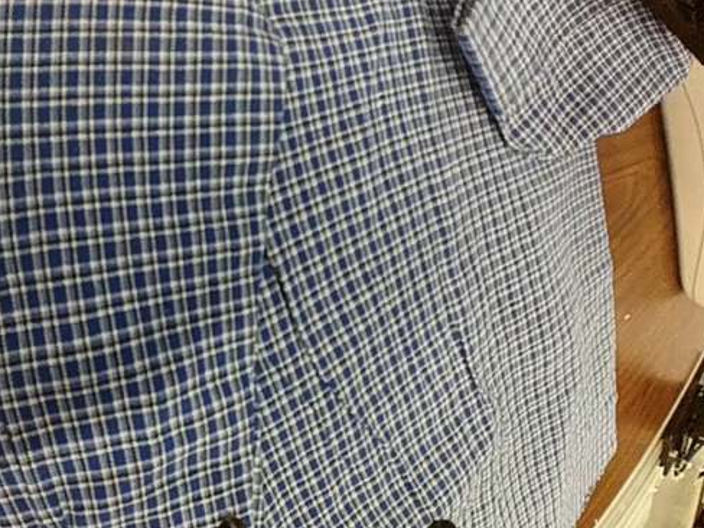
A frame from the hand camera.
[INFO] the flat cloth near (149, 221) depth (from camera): 0.117 metres
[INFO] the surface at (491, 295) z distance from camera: 0.216 metres
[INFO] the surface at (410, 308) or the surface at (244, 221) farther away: the surface at (410, 308)
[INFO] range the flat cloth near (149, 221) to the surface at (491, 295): 0.154 metres
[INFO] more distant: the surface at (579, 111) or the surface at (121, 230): the surface at (579, 111)
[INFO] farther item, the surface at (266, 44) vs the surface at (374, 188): the surface at (374, 188)
